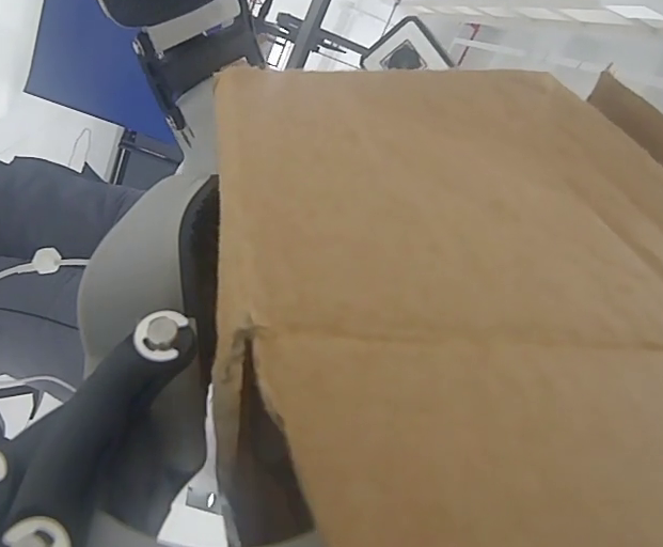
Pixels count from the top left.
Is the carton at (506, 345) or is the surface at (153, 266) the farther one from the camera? the surface at (153, 266)
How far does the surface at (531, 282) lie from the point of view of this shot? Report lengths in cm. 8.9 centimeters
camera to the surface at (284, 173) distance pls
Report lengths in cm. 9.5 centimeters
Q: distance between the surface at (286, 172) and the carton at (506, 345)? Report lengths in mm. 46 millimeters
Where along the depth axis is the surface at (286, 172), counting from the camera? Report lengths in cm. 9.6 centimeters
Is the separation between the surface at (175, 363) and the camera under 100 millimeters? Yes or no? yes
